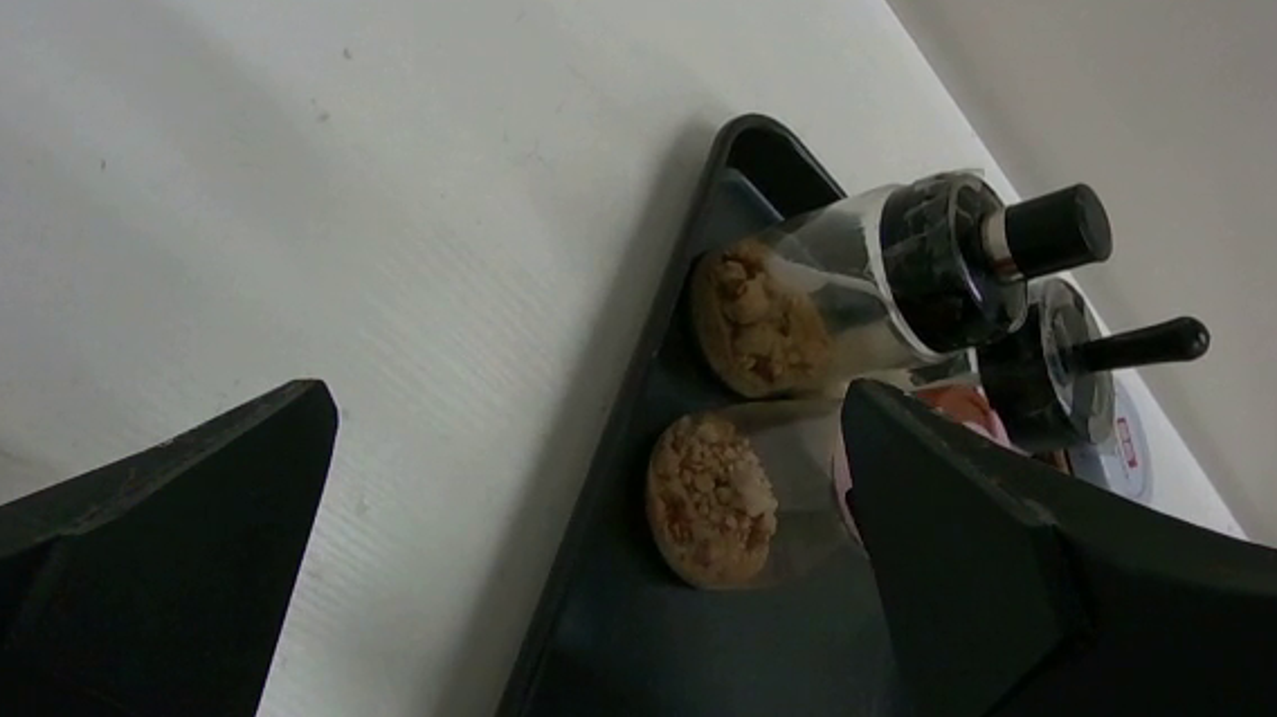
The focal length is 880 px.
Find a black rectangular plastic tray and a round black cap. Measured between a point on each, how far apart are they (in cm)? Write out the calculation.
Black rectangular plastic tray: pixel (666, 704), depth: about 28.5 cm
Round black cap: pixel (1057, 232), depth: about 25.8 cm
Offset across the image: about 19.0 cm
Depth offset = 28.5 - 25.8 = 2.7 cm
Total distance = sqrt(offset across the image^2 + depth offset^2) = sqrt(19.0^2 + 2.7^2) = 19.2 cm
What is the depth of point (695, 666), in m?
0.298
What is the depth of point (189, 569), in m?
0.103
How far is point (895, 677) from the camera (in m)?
0.374
